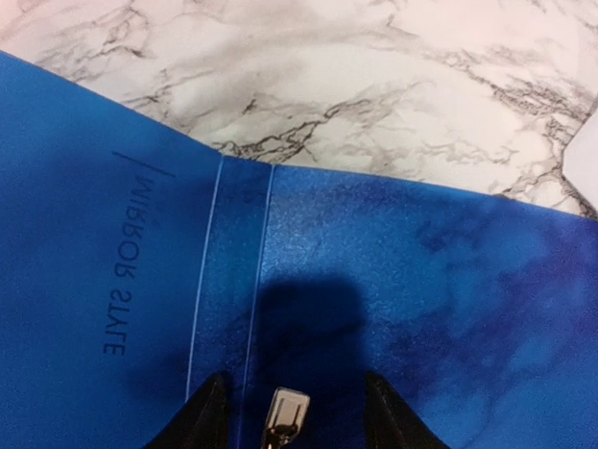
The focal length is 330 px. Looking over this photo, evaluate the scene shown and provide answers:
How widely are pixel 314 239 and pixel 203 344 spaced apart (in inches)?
2.05

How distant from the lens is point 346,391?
0.101 m

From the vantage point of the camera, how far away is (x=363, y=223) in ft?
0.375

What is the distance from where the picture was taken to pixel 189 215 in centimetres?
10.7

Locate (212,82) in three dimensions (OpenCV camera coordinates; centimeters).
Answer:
(-3.5, -5.8, 12.3)

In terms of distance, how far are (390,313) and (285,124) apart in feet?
0.259

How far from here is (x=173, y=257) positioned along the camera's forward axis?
0.102 meters

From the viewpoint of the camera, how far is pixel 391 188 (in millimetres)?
118

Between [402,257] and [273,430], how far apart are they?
0.072 meters

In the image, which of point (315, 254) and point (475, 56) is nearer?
point (315, 254)

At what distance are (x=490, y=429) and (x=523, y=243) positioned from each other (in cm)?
7.9

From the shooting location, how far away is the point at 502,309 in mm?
111

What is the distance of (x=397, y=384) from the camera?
0.336 feet

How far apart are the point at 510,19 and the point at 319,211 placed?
0.185 m

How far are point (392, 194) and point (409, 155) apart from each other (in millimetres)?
19

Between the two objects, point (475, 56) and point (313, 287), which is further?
point (475, 56)

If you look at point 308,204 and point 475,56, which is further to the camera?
point 475,56

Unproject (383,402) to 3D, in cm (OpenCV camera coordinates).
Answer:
(2.2, 4.7, 7.6)

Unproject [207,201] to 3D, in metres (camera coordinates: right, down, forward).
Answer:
(-0.032, -0.008, 0.111)

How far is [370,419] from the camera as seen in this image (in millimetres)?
86

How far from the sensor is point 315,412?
99mm
